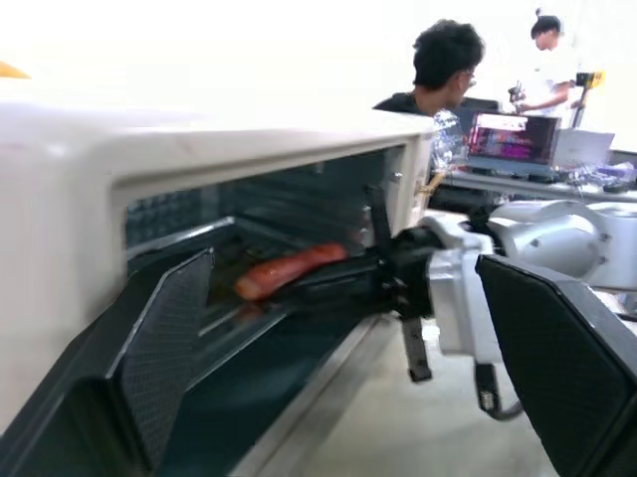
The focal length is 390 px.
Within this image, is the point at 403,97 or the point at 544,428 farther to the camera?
the point at 403,97

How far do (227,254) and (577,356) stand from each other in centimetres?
33.1

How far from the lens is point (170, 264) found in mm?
86

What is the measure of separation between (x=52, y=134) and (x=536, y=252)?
24.8cm

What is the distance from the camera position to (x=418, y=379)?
257 mm

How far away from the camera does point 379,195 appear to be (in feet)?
0.85

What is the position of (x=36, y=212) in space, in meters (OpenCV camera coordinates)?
(-0.058, -0.006, 0.080)

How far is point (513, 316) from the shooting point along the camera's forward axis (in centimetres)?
8.6

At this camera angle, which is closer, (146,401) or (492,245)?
(146,401)

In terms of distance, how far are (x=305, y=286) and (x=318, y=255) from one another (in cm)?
3.0

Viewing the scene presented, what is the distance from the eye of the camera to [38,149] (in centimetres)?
8.0

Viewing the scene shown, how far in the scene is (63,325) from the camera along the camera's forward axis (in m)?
0.08

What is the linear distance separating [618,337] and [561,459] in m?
0.03

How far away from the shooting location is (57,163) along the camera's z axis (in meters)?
0.08

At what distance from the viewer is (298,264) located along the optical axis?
0.863ft

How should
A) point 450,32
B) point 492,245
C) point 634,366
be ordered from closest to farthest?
point 634,366
point 492,245
point 450,32

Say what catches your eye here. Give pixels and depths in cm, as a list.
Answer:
- red-orange sausage [290,269]: 26.0 cm

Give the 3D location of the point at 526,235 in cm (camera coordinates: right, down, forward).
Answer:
(12.9, -0.3, 24.3)
